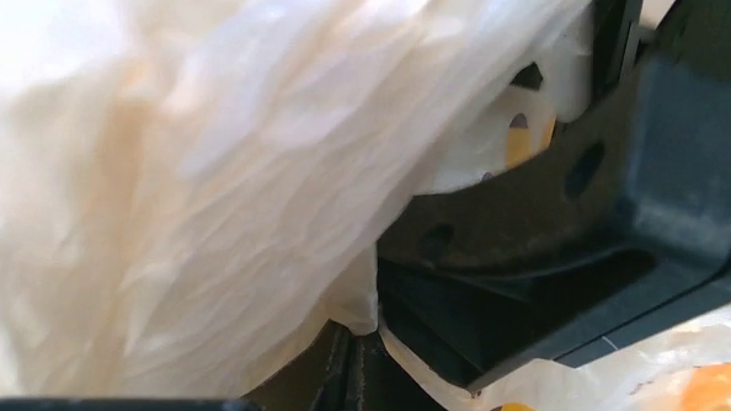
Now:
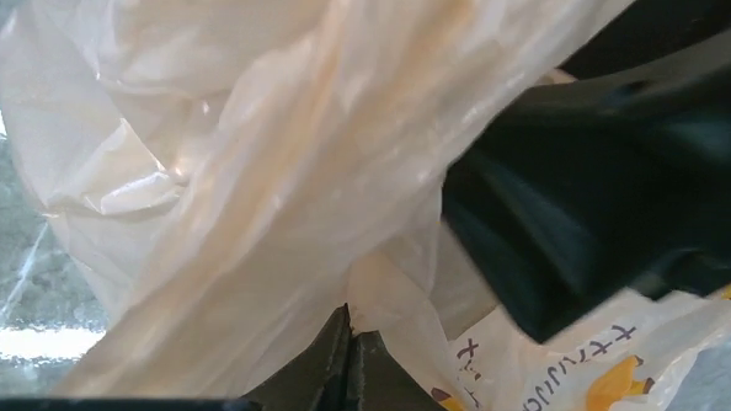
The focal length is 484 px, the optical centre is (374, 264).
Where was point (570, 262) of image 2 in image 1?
moved
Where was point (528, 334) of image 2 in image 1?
moved
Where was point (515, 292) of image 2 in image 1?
moved
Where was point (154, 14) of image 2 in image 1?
out of view
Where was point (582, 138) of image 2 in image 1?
moved
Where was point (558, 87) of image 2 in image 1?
moved
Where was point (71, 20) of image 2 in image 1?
out of view
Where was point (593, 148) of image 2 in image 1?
moved
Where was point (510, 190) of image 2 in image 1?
moved
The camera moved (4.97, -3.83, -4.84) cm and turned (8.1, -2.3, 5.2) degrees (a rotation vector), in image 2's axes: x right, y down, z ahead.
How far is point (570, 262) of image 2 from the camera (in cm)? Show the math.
Same point in image 1: it moved, so can't triangulate
Estimated depth: about 10.6 cm
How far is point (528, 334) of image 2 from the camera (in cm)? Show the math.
Same point in image 1: it moved, so can't triangulate
Estimated depth: about 12.1 cm
